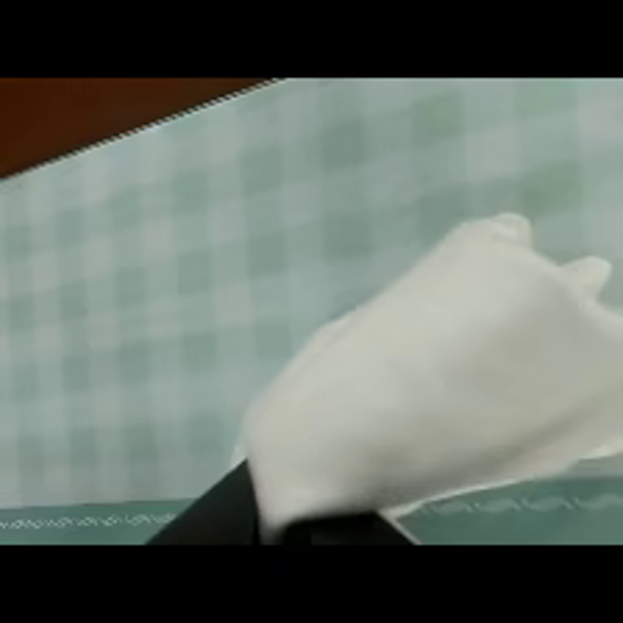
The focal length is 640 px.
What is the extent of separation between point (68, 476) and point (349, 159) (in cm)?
43.9

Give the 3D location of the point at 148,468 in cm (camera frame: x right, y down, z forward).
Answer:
(-12.2, 12.3, 63.9)

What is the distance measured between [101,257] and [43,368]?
0.145 m

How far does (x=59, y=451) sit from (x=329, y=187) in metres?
0.404

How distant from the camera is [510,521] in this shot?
0.482m

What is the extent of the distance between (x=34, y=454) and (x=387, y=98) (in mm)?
520

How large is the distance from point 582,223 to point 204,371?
1.129 feet

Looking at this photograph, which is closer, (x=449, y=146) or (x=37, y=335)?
(x=449, y=146)

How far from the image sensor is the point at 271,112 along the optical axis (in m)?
0.586

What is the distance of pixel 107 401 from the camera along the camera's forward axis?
0.668m

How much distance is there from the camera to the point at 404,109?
0.527 meters

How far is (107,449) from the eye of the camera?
2.184ft

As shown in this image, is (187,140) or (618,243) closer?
(618,243)

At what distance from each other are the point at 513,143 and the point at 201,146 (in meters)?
0.288

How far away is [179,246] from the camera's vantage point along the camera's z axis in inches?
24.77

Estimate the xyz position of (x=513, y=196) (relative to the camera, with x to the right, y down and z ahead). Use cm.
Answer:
(18.5, -11.4, 48.6)

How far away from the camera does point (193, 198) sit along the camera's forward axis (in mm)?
624

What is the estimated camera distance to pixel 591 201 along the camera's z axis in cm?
46.1

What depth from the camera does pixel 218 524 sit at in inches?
5.55

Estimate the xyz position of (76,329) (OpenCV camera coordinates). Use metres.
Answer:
(-0.210, -0.018, 0.691)

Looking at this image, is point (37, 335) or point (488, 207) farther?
point (37, 335)
